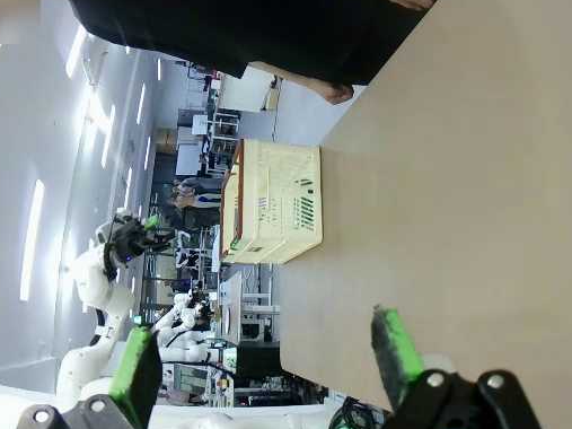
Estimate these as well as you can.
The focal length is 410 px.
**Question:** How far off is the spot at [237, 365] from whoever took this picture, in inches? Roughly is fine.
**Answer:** Close to 112 inches.

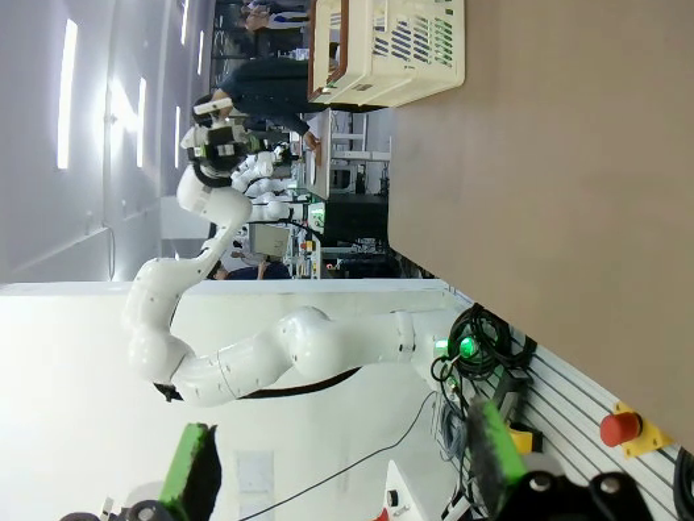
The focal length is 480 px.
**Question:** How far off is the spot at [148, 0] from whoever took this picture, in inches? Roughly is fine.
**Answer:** Close to 166 inches.

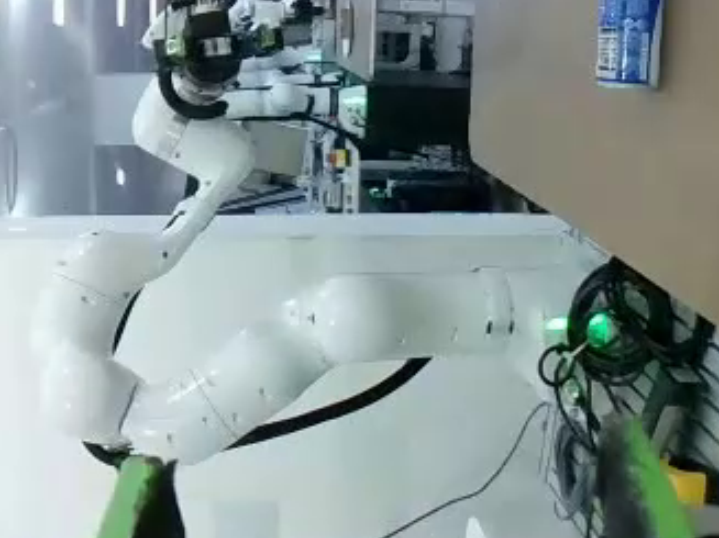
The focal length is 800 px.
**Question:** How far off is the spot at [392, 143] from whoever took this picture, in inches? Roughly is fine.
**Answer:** Close to 115 inches.

